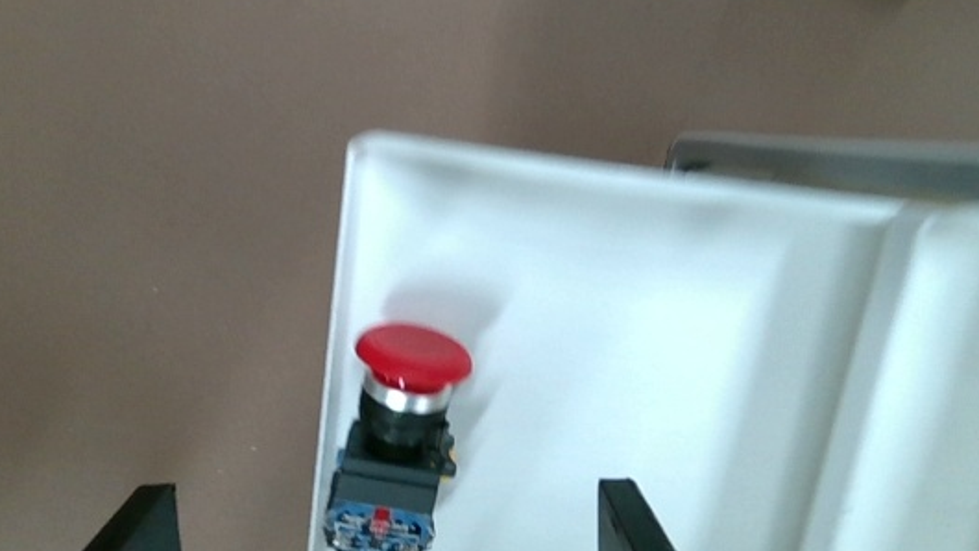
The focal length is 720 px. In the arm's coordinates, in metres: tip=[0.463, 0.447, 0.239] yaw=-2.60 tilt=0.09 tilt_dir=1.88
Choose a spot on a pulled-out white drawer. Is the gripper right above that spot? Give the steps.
Pulled-out white drawer: pixel (671, 342)
Going straight down, the gripper lands at: (402, 381)
Error right in the picture ≈ 0.093 m
Error up in the picture ≈ 0.002 m
Picture right, in the arm's axes = (cos(yaw), sin(yaw)) = (cos(-2.60), sin(-2.60)) = (-0.857, -0.516)
Picture up, in the arm's axes = (-sin(yaw), cos(yaw)) = (0.516, -0.857)
Move = error right × picture right + error up × picture up = 0.093 × (-0.857, -0.516) + 0.002 × (0.516, -0.857) = (-0.079, -0.050) m
Target = tip + move = (0.463, 0.447) + (-0.079, -0.050) = (0.384, 0.397) m
Distance to move = √((-0.079)² + (-0.050)²) = 0.093 m
Lined up (within 0.02 m)? 0.093 ≥ 0.02, so no
